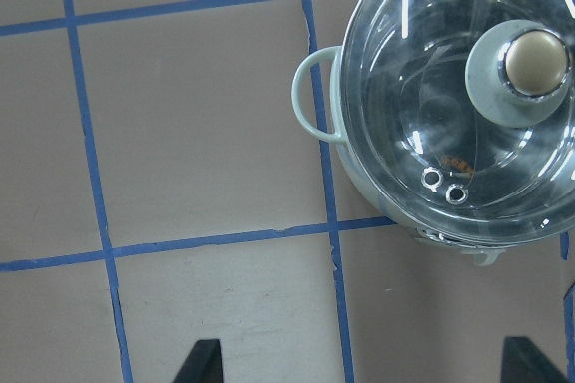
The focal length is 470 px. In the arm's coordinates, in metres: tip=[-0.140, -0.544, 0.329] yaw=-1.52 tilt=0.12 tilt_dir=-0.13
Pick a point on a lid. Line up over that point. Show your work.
Lid: at (489, 112)
Where the gripper would land: (339, 247)
Offset right in the image ≈ 0.097 m
Offset up in the image ≈ 0.107 m
Image right, in the arm's axes = (cos(yaw), sin(yaw)) = (cos(-1.52), sin(-1.52)) = (0.051, -0.999)
Image up, in the arm's axes = (-sin(yaw), cos(yaw)) = (0.999, 0.051)
Move = offset right · image right + offset up · image up = 0.097 · (0.051, -0.999) + 0.107 · (0.999, 0.051) = (0.112, -0.091) m
Goal = tip + move = (-0.140, -0.544) + (0.112, -0.091) = (-0.028, -0.635) m
Distance to move = √(0.112² + (-0.091)²) = 0.144 m
Lined up already (within 0.02 m)? 0.144 ≥ 0.02, so no
